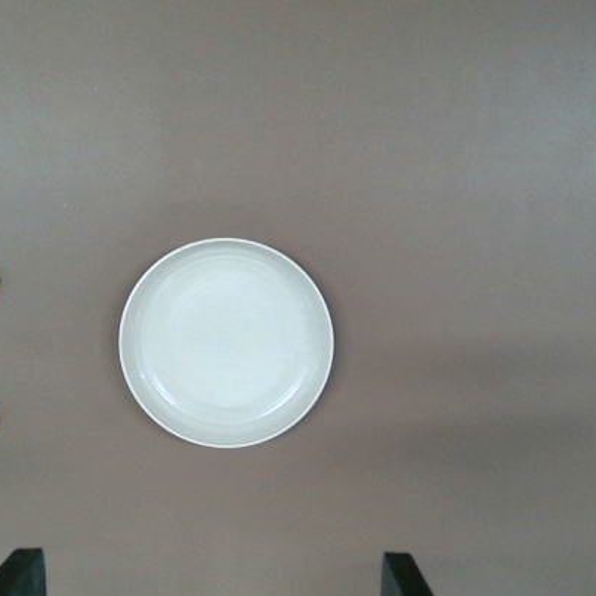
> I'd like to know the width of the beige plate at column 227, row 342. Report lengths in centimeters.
20.0 centimeters
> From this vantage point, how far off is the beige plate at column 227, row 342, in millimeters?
549 millimeters
